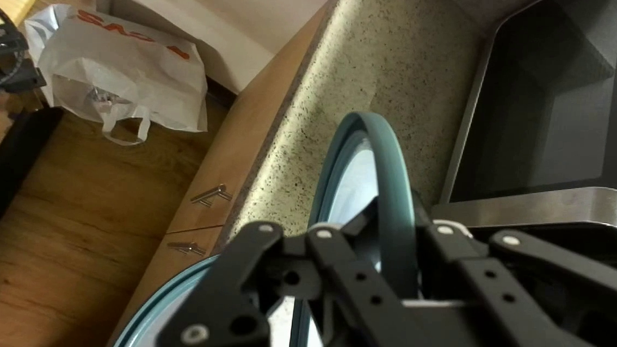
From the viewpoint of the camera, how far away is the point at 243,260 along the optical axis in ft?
0.361

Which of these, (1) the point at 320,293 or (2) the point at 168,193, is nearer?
(1) the point at 320,293

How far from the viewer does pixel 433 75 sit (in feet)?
1.933

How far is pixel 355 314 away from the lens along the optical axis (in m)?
0.087

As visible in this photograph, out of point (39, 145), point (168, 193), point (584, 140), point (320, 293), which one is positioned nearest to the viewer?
point (320, 293)

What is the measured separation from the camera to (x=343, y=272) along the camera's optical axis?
9.9 cm

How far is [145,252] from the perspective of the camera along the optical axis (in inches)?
45.18

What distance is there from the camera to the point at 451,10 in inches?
24.71

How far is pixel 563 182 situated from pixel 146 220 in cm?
107.3

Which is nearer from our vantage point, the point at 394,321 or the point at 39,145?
the point at 394,321

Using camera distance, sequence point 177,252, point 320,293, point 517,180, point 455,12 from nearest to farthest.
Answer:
point 320,293
point 517,180
point 455,12
point 177,252

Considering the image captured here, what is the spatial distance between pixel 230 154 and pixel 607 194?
1.929 ft

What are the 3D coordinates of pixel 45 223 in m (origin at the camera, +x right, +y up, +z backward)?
(-0.675, -0.130, -1.047)

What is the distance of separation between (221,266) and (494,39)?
63.4 centimetres

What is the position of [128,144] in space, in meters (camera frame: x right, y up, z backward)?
(-0.508, 0.082, -1.148)

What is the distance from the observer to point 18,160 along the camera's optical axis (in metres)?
0.989

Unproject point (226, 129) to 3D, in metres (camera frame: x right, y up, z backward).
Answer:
(-0.215, 0.116, -1.051)

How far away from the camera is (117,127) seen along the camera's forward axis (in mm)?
1144

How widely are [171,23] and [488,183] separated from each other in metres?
0.857

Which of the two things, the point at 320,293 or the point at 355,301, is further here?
the point at 320,293

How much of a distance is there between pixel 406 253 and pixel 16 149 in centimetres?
113.5

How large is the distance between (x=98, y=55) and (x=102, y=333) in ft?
2.314

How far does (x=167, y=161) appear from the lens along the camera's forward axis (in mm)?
1219
